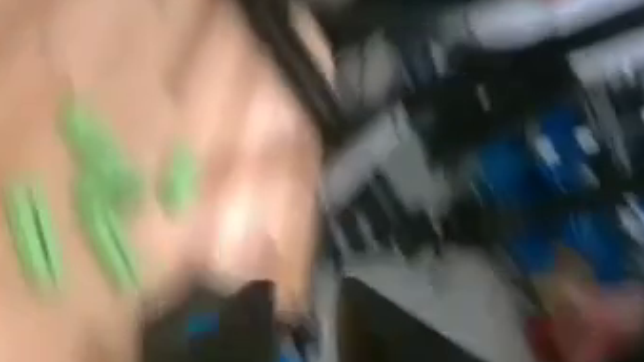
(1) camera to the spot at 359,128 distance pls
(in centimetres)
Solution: Close to 80.5 centimetres.
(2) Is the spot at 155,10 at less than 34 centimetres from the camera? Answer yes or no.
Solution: No.
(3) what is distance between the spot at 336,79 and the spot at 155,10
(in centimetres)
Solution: Roughly 34.6 centimetres in a straight line.
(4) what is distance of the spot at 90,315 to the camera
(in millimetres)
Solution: It's 372 millimetres away.
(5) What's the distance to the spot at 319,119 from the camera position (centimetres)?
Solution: Close to 81.4 centimetres.
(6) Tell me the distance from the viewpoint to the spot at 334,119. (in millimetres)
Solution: About 816 millimetres.
